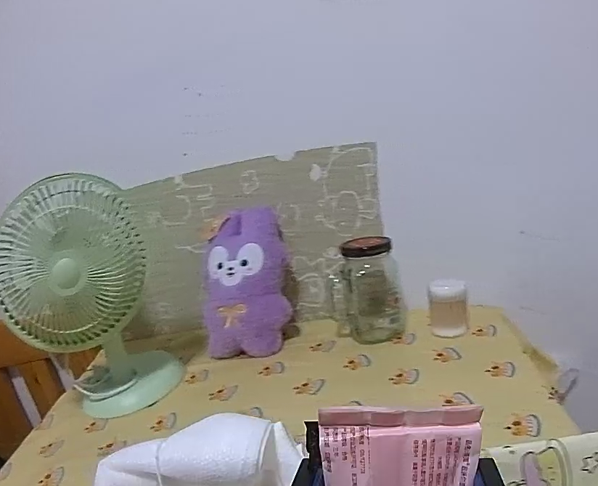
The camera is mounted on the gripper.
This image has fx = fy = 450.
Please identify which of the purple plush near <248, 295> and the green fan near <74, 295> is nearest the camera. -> the green fan
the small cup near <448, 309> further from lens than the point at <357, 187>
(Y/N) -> N
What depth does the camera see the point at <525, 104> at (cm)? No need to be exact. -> ~63 cm
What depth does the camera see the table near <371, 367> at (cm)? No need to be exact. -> ~54 cm
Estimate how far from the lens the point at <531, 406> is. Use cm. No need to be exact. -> ~39 cm
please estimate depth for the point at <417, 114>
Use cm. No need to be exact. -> ~66 cm
